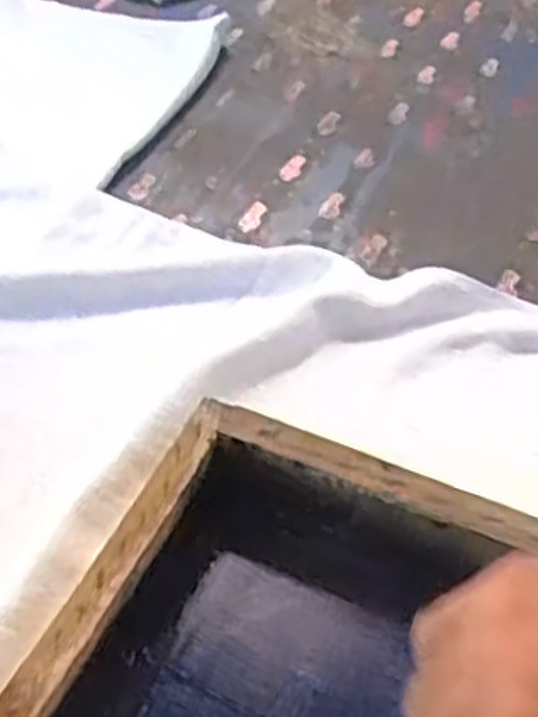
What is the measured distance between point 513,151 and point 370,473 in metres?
0.425

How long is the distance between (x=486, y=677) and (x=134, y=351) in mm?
382

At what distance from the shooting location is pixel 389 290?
0.663 metres

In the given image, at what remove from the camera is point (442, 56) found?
0.950m

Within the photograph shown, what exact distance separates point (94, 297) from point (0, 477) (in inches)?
6.19

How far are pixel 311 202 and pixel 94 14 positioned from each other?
0.401m

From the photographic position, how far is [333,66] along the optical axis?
93.2 cm

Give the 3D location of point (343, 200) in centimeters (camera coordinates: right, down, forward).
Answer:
(6.0, -12.7, 77.6)

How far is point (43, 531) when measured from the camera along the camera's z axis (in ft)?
1.751

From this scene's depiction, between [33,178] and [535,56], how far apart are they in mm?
500

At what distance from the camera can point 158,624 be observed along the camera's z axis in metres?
0.505

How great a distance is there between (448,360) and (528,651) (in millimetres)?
332

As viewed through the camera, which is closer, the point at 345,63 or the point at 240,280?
the point at 240,280

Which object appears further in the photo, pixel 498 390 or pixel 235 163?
pixel 235 163

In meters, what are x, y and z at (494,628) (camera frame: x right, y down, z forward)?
(0.078, 0.093, 0.334)

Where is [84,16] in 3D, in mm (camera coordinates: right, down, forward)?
(-196, -362, 1018)

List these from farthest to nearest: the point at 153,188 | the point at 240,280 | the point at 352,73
the point at 352,73 → the point at 153,188 → the point at 240,280

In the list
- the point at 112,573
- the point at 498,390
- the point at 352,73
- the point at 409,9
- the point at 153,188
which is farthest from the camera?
the point at 409,9

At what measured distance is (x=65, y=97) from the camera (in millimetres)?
889

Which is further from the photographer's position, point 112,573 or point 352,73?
point 352,73

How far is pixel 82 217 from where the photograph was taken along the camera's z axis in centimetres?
75.5

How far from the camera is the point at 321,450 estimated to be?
20.51 inches

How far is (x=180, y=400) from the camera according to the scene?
0.598 metres
